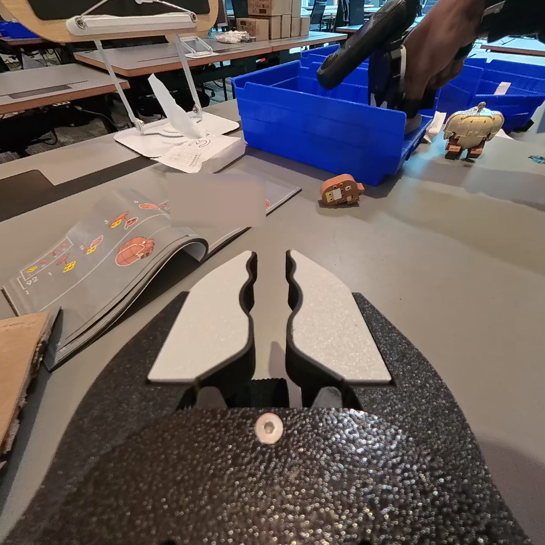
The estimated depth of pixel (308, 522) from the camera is four centimetres.
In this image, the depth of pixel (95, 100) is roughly one hundred twenty-eight centimetres.
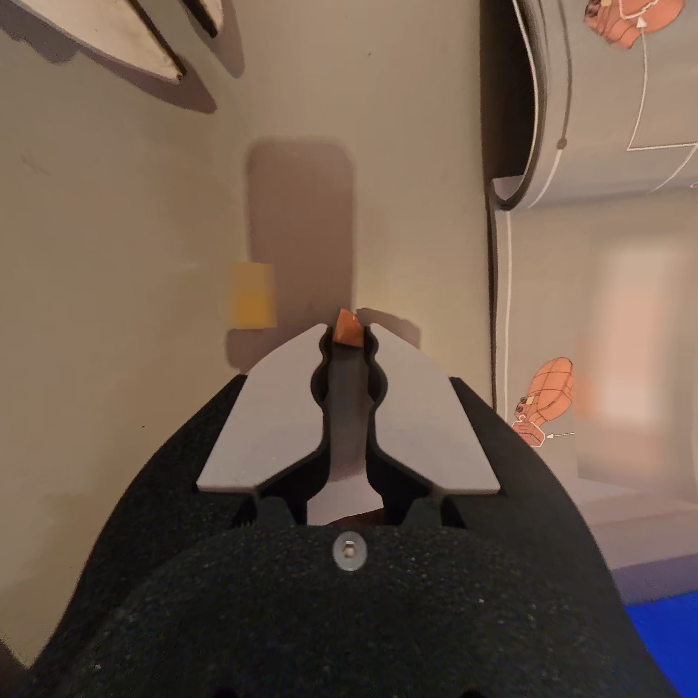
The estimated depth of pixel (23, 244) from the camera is thirteen centimetres.
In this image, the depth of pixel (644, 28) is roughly nine centimetres.
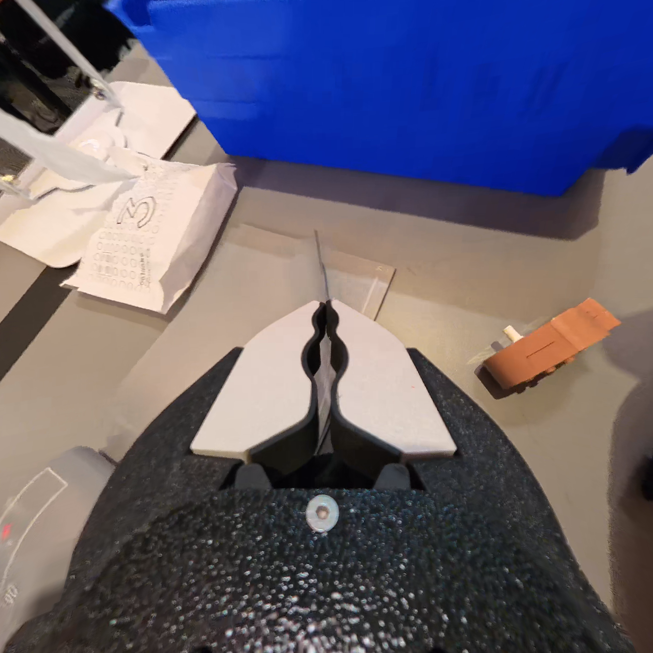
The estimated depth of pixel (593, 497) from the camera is thirteen centimetres.
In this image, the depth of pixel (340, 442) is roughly seven centimetres.
